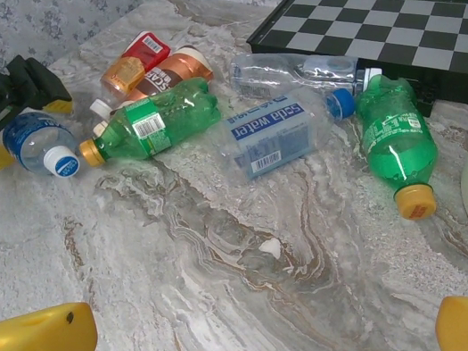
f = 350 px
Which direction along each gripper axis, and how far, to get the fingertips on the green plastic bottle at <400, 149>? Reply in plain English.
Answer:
Shift 0.121 m to the right, 0.029 m down and 0.218 m forward.
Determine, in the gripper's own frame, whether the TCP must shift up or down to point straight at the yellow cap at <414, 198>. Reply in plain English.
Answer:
In the gripper's frame, the vertical direction toward the yellow cap at <414, 198> is down.
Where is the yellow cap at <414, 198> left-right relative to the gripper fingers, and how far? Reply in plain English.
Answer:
Close to 0.124 m to the right.
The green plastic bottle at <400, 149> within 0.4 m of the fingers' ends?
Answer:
Yes.
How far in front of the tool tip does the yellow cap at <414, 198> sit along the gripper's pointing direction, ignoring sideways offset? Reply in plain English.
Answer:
Close to 0.182 m.
